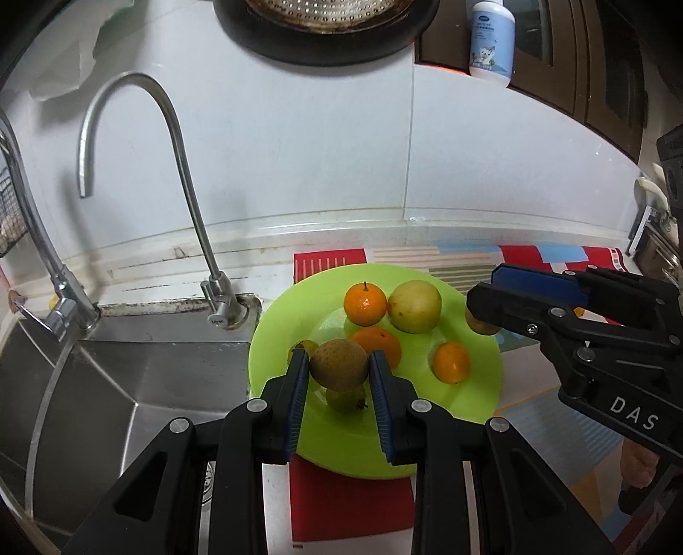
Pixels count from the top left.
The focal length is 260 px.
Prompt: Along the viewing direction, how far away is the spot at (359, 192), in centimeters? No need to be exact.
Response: 30 cm.

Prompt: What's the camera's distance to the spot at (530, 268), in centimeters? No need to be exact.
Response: 11 cm.

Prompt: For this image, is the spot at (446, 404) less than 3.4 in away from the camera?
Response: No.

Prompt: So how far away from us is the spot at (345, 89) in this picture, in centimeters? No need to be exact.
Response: 22 cm.

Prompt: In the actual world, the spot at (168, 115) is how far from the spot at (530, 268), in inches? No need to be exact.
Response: 10 in.

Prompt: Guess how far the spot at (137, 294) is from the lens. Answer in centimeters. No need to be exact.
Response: 30 cm.

